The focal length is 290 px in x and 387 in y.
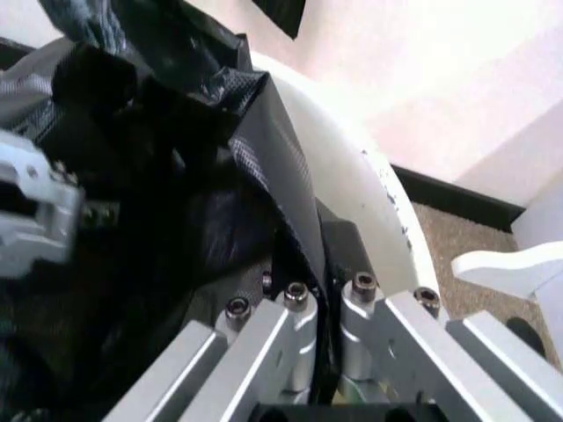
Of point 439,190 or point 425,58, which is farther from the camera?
point 439,190

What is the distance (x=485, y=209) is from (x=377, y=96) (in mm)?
306

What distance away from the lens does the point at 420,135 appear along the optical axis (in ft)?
1.60

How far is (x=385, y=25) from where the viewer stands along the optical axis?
396 millimetres

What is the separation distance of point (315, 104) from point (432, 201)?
0.45 meters

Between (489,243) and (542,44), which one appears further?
(489,243)

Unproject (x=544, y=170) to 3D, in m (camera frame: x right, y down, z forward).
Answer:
(0.459, -0.055, 0.489)

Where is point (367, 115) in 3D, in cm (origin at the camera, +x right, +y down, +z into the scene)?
(14.9, -12.3, 48.1)

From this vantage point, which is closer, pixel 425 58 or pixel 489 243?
pixel 425 58

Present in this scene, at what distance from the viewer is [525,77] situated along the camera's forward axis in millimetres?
406

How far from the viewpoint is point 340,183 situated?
0.22 m

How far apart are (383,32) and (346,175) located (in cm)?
26.8

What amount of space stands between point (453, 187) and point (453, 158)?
60 mm

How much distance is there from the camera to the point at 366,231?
0.690ft

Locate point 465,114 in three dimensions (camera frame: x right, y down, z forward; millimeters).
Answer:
(299, -117, 452)

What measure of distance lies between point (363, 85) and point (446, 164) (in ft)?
0.66

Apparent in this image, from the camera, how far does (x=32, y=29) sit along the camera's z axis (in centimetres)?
47.8

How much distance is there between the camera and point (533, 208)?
0.53 m

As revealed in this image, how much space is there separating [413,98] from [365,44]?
0.11 metres

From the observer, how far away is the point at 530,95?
0.42 meters

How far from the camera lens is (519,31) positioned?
1.224 feet
